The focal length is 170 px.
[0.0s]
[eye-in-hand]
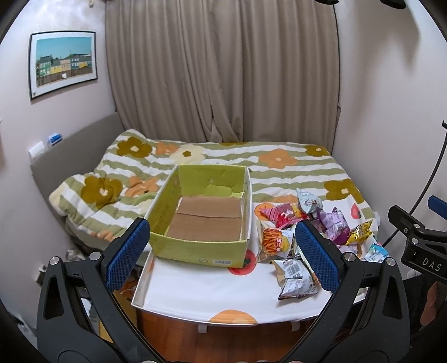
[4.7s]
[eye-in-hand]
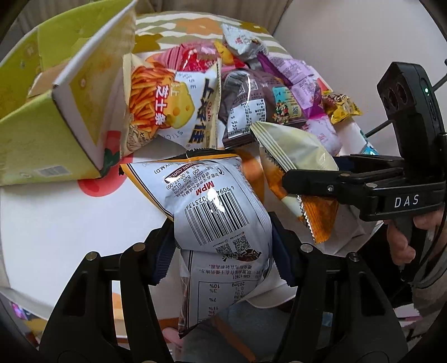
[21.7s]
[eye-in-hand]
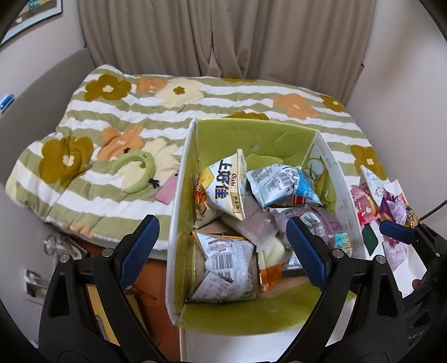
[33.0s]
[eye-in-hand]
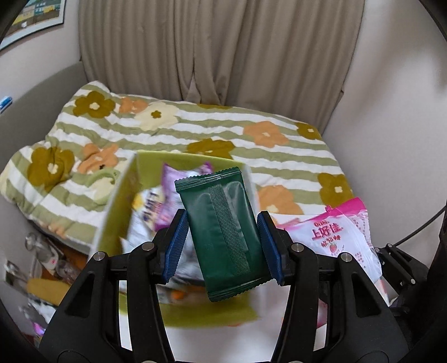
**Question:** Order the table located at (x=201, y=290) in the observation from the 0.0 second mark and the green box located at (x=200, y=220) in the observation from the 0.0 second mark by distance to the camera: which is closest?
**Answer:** The table, by the look of it.

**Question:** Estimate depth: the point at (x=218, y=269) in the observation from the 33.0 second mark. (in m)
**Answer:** Looks like 0.1 meters.

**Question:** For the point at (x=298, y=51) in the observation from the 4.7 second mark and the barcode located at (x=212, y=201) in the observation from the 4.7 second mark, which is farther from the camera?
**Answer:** Farther: the point at (x=298, y=51) in the observation from the 4.7 second mark

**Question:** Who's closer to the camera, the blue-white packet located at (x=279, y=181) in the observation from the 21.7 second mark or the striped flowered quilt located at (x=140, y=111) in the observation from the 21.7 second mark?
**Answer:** The blue-white packet.

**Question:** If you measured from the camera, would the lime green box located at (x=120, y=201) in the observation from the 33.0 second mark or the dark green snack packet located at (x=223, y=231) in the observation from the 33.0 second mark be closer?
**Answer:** Closer: the dark green snack packet

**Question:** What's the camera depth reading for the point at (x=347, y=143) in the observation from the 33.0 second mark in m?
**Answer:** That's 1.0 meters.

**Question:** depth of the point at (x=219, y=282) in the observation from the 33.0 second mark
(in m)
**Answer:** 0.1 meters from the camera.

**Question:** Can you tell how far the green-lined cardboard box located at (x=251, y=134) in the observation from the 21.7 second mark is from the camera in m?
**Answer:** 0.3 meters, roughly.

